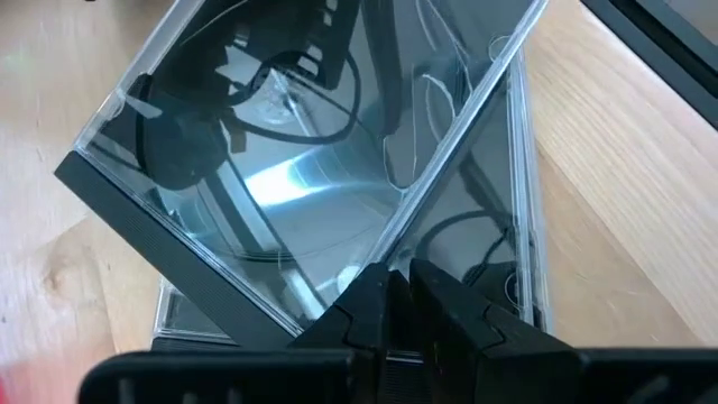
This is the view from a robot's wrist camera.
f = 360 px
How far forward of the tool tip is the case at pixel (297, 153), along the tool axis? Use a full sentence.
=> The forward offset of the case at pixel (297, 153) from the gripper's fingertips along the gripper's pointing direction is 40 millimetres.
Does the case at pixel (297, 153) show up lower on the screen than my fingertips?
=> No.
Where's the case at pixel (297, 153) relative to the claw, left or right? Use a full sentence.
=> Compared with the jaws, the case at pixel (297, 153) is off to the left.
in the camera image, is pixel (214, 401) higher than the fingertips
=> No.
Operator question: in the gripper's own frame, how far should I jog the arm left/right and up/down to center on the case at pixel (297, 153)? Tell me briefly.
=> Go 35 millimetres left and 27 millimetres up.
